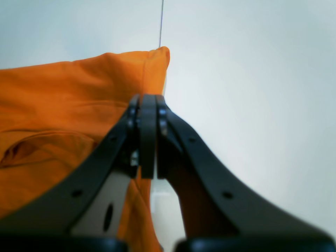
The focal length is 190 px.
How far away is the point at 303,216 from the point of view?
18.6 centimetres

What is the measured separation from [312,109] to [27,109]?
272 mm

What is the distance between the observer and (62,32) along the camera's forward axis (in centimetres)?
21.7

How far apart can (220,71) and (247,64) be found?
0.089 ft

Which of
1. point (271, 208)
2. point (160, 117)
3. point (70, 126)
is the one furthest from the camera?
point (70, 126)

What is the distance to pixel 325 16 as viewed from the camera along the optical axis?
0.205 metres

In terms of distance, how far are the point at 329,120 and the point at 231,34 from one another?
0.126 meters

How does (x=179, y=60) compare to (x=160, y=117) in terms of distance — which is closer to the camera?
(x=160, y=117)

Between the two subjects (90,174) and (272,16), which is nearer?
(90,174)

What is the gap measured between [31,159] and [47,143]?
0.86 inches

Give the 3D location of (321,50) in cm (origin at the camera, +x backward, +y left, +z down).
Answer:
(-20.2, -15.2, -7.5)

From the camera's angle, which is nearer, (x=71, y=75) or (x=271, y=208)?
(x=271, y=208)

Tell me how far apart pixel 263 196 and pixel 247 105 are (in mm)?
88

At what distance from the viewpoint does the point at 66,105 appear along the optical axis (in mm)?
174

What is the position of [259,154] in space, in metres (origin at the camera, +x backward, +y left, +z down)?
(-0.193, -0.088, 0.028)

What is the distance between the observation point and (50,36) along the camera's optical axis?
217 mm

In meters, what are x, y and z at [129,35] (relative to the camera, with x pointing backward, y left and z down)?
(-0.212, 0.043, -0.101)

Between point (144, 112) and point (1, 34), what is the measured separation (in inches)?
10.17

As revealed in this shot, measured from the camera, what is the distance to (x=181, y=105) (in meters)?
0.201

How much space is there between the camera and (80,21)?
21.7 centimetres

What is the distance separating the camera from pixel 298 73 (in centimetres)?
20.0

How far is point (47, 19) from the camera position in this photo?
220mm

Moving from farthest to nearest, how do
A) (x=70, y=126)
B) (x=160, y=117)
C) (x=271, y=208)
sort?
(x=70, y=126)
(x=160, y=117)
(x=271, y=208)
